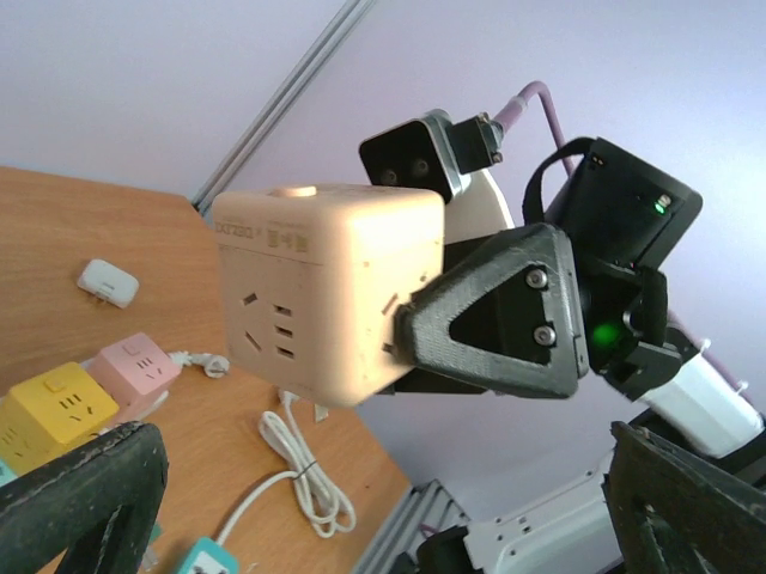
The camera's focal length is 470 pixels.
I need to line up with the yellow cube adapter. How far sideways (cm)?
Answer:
About 25.3 cm to the left.
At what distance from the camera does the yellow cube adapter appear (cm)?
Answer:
I'd estimate 35.6 cm.
